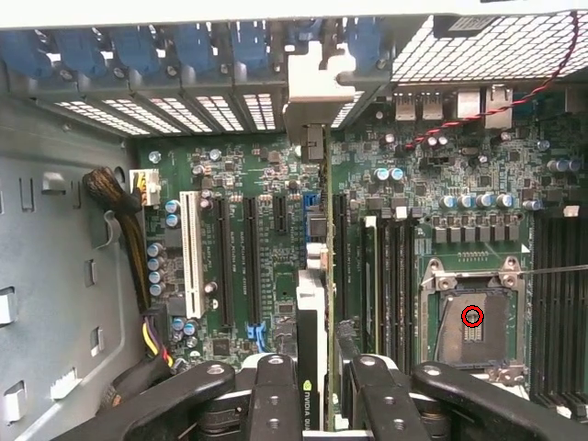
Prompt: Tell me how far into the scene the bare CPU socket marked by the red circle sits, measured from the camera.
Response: Estimated at 0.261 m.

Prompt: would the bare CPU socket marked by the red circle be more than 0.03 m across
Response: yep

